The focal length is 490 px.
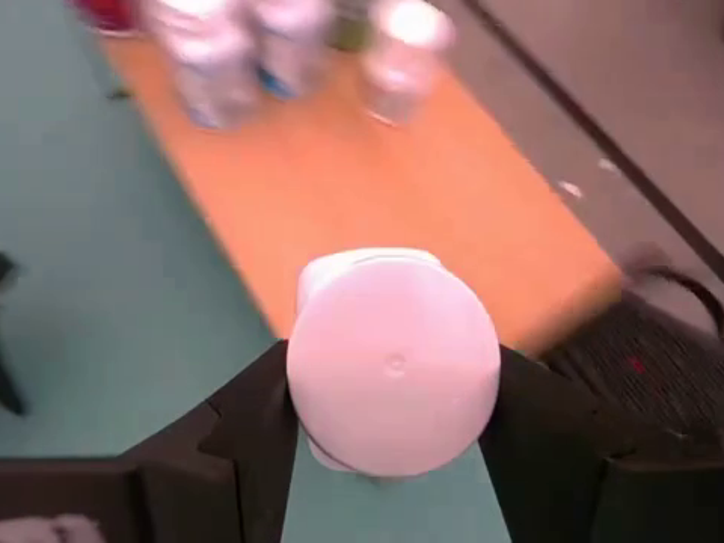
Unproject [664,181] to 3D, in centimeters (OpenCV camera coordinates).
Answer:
(103.2, -30.8, 171.6)

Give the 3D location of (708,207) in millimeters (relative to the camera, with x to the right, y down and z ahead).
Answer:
(1169, -217, 1704)

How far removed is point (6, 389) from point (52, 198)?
0.593ft

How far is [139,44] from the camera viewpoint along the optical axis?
0.31 metres

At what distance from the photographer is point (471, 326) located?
0.09m

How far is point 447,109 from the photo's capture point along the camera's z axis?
33.1 centimetres

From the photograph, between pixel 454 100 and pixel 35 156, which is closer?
pixel 454 100

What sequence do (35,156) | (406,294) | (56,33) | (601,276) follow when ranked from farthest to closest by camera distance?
(56,33)
(35,156)
(601,276)
(406,294)

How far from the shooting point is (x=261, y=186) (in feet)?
0.95

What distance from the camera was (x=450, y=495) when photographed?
38.1 centimetres

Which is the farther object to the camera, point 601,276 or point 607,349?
point 607,349

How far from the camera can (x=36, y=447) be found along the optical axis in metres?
0.35

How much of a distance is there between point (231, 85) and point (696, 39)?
2.39 m

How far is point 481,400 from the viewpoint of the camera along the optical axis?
0.292 ft

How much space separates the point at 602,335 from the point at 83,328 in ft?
2.27

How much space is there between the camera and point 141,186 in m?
0.43

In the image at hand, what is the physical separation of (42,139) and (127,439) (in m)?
0.29

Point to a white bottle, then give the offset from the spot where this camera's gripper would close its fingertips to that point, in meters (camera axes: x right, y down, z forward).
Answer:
(392, 362), offset (0.001, -0.003, -0.025)
